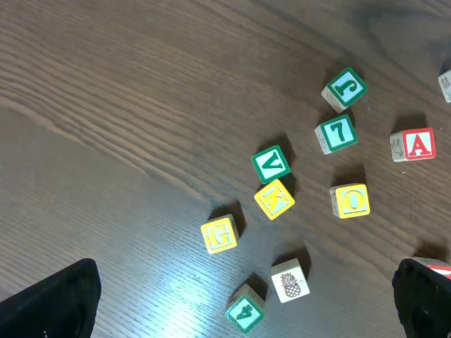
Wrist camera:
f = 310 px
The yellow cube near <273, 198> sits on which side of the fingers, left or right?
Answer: right
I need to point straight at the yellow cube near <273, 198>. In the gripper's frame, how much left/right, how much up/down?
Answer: right 1.2 inches, down 3.4 inches
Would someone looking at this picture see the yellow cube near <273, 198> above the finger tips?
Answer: yes
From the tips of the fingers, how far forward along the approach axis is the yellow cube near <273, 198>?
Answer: 7.3 inches
